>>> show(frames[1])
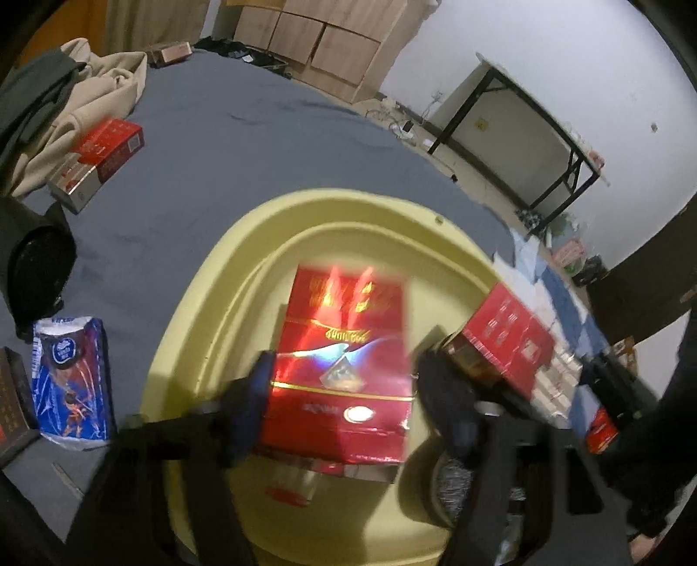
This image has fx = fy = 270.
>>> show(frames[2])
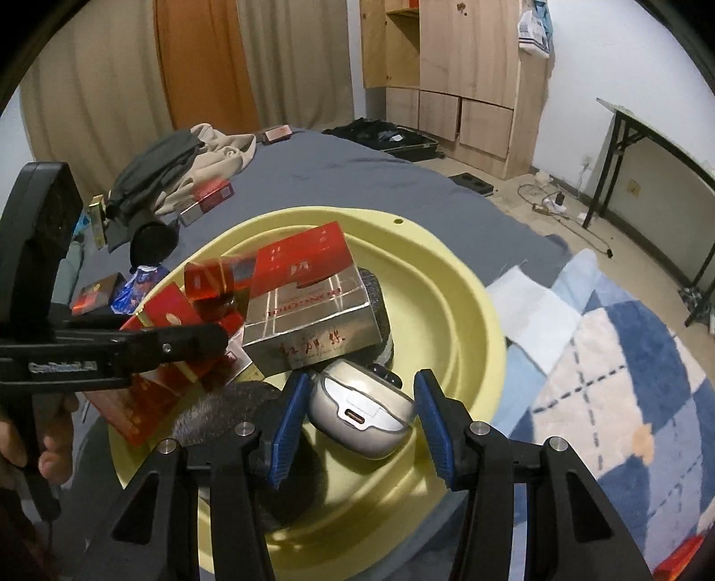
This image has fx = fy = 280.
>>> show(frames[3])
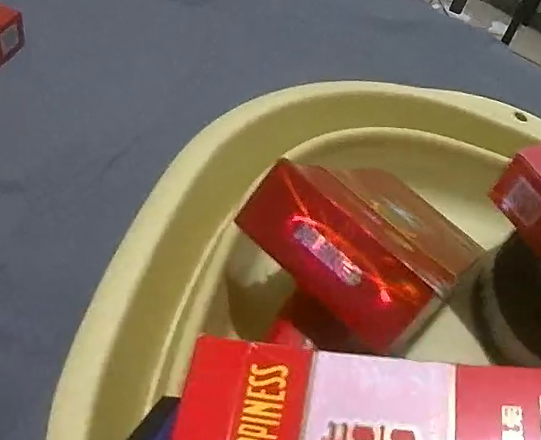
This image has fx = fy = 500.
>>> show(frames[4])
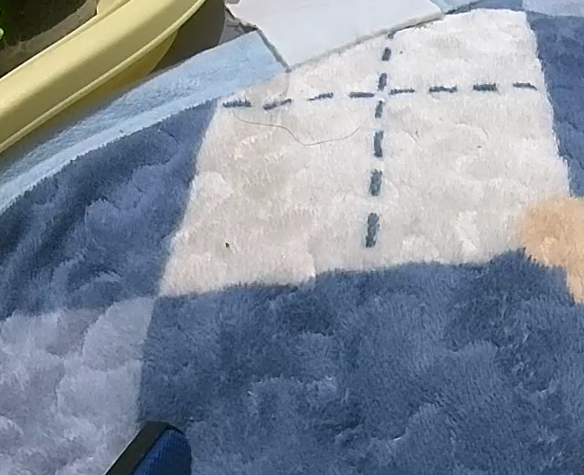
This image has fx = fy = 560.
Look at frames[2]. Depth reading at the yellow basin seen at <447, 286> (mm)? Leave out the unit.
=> 177
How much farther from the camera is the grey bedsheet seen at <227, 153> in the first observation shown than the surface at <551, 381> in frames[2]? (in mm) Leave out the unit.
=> 37
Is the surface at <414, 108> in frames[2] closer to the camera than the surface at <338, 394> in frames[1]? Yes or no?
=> no
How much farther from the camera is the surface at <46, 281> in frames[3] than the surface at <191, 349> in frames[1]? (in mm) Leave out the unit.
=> 68
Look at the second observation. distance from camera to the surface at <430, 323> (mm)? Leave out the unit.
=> 182
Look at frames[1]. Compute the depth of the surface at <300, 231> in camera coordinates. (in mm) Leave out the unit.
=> 161
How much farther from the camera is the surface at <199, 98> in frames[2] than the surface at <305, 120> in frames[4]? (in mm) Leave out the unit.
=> 930
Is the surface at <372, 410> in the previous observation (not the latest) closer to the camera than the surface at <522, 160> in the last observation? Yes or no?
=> yes
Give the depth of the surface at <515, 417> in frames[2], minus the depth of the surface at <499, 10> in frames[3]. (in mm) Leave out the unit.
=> -1571
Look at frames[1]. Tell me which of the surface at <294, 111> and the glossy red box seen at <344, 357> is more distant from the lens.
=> surface at <294, 111>
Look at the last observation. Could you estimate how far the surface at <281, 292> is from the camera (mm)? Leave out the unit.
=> 133
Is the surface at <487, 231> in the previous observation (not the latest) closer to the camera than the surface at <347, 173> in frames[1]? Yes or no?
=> yes
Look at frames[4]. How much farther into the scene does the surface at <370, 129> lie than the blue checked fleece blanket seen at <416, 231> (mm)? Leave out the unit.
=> 26
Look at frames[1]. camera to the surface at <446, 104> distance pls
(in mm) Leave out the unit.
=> 1500
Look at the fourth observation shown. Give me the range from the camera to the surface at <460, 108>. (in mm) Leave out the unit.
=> 171
